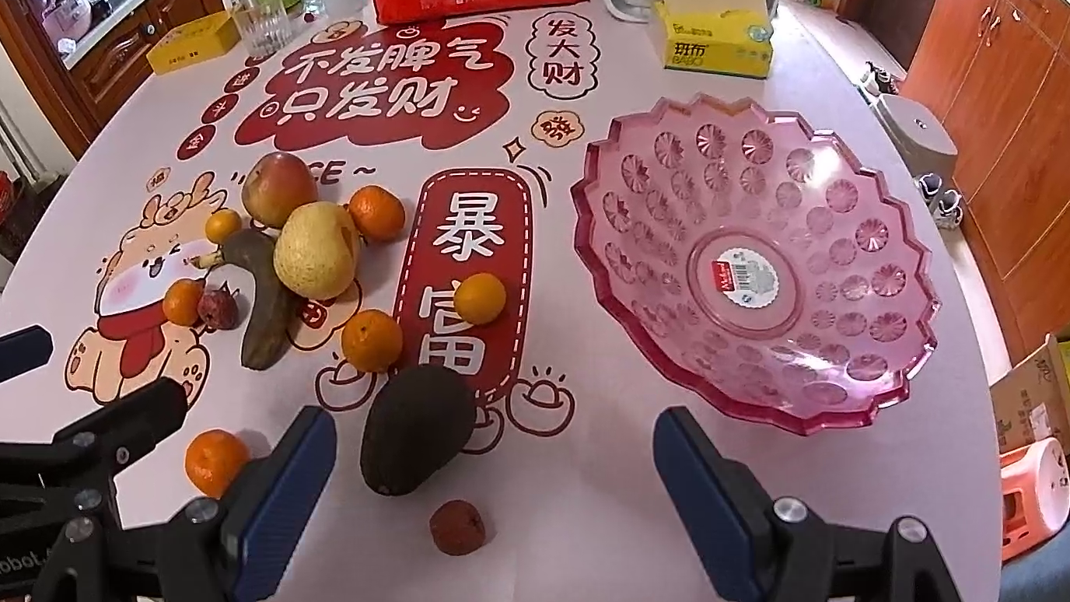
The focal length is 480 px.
Prompt: Estimate how far from the lens the empty pink bowl is. [meters] No need to be exact. Format: JSON
Response: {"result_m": 0.33}

Prompt: open gripper how much for the avocado? [meters] No need to be exact. Format: JSON
Response: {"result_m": 0.05}

Prompt: How far back from the lens is the small red lychee? [meters] No need to be exact. Format: JSON
Response: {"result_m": 0.23}

Prompt: Checking: how far is the avocado from my camera right now? [meters] No need to be exact. Format: JSON
Response: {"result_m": 0.24}

